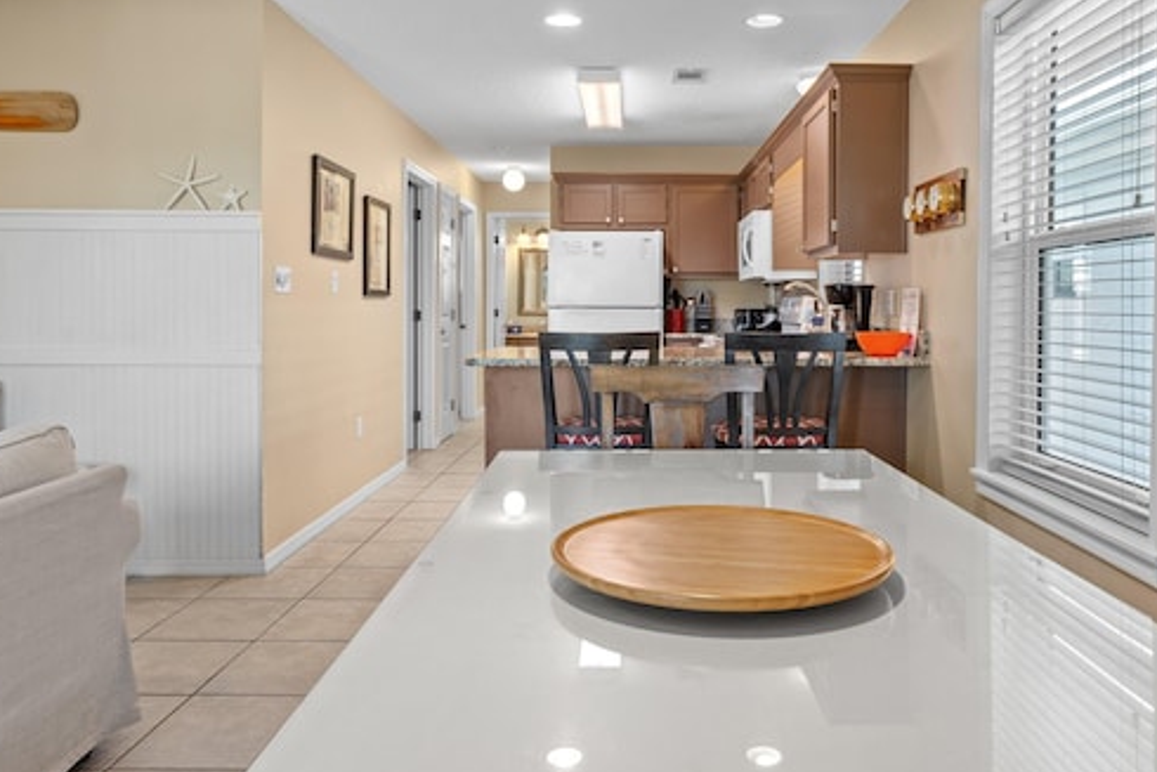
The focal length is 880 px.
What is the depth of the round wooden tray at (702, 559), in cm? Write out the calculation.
Edges: (551, 557), (894, 557)
Actual size ≈ 38.8 cm
Apparent size = 894 - 551 = 343 px
Depth = focal length × actual size / apparent size = 880 × 38.8 / 343 = 99.5 cm
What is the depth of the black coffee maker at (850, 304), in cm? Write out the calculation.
Edges: (825, 290), (874, 290)
Actual size ≈ 23.7 cm
Apparent size = 874 - 825 = 49 px
Depth = focal length × actual size / apparent size = 880 × 23.7 / 49 = 425.6 cm
